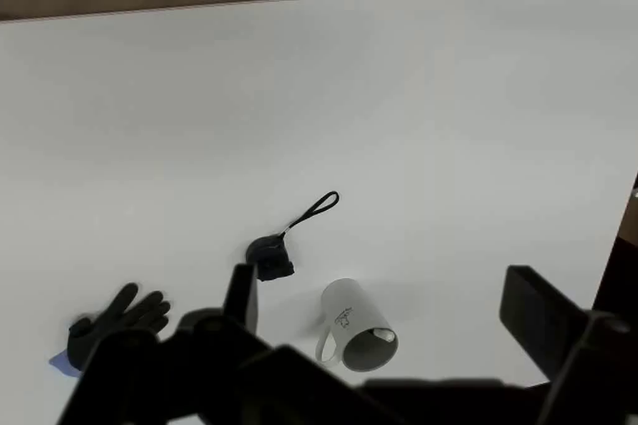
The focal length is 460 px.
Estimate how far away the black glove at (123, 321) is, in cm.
63.8
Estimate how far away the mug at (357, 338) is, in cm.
68.1
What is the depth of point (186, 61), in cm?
52.0
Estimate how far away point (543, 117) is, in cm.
67.8
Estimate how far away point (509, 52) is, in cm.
61.4
